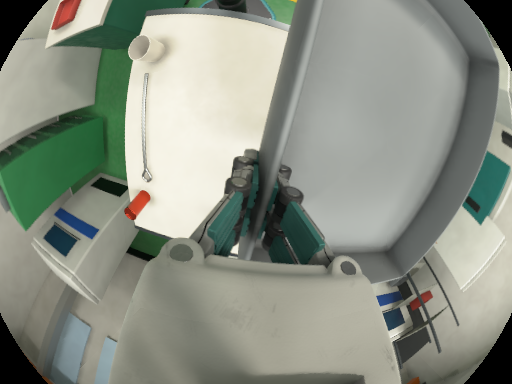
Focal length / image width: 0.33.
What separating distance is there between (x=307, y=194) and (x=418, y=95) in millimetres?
188

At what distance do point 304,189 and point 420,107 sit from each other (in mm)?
184

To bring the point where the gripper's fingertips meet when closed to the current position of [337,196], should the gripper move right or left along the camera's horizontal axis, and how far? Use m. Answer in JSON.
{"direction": "right", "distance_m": 0.094}

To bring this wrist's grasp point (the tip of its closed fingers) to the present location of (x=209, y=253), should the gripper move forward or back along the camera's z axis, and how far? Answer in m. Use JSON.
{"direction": "back", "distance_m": 0.086}

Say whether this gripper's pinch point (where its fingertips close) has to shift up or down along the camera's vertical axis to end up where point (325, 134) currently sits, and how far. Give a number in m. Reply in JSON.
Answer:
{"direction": "up", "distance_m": 0.045}

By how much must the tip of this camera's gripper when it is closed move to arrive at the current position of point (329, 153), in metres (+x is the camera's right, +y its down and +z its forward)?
(0.071, -0.030, 0.005)

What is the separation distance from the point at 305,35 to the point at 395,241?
353mm

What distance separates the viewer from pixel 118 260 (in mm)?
1233

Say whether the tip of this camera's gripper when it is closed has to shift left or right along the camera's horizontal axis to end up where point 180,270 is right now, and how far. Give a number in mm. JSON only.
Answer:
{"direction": "left", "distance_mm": 22}

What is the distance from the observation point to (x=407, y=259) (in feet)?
0.664

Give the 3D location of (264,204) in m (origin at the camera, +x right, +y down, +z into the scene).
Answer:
(0.005, 0.007, 0.099)

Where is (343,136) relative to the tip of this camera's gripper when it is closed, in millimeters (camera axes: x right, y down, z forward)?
(84, -46, -5)

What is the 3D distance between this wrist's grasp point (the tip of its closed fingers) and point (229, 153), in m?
0.434

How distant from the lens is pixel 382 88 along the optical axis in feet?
0.372

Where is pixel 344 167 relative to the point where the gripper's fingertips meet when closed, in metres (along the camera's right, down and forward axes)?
(0.093, -0.018, 0.013)

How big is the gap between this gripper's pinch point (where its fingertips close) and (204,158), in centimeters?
46.5

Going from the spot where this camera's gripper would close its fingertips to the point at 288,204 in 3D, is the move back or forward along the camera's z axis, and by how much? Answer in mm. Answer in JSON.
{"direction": "back", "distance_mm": 57}

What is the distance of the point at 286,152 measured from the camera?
15.3 cm

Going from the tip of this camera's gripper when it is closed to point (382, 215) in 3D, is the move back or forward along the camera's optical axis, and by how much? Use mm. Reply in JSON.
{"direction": "forward", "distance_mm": 55}

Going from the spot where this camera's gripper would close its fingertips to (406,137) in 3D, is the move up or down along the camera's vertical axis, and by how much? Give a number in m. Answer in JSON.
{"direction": "up", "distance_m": 0.057}
